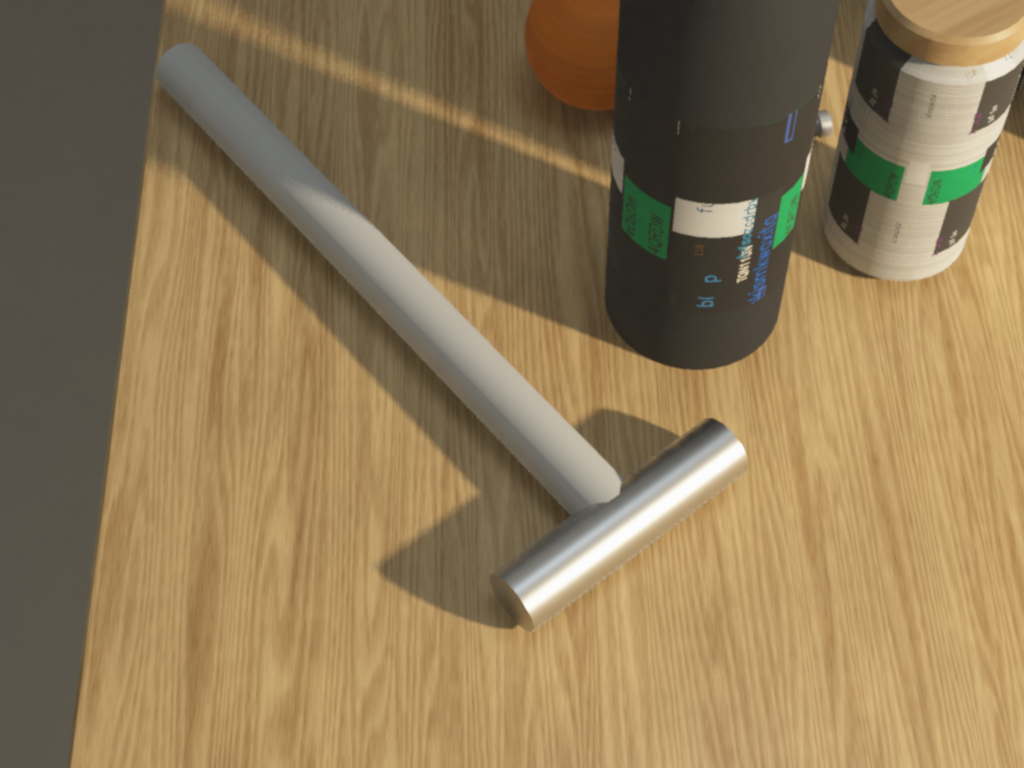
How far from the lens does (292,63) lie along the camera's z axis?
828 millimetres

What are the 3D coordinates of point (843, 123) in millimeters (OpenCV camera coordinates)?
(136, -107, 708)

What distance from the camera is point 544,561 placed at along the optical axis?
0.65 metres

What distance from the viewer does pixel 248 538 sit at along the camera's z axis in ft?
2.25

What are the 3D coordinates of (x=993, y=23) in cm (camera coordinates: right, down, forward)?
(17.7, -13.2, 63.1)

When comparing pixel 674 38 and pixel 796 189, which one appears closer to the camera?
pixel 674 38

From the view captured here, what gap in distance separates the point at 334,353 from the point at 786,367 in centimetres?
19.2

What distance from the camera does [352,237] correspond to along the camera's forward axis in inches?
28.96

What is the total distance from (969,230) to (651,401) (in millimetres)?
171

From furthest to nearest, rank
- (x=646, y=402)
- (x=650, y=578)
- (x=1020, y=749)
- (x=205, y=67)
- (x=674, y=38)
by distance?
(x=205, y=67), (x=646, y=402), (x=650, y=578), (x=1020, y=749), (x=674, y=38)

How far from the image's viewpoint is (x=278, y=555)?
680mm

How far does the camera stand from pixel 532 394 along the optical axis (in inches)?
27.25

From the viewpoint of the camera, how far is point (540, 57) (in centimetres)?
77.5

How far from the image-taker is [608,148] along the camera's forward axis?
795mm

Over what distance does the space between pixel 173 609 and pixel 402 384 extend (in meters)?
0.13

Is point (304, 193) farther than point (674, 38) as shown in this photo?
Yes

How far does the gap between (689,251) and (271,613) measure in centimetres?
21.3
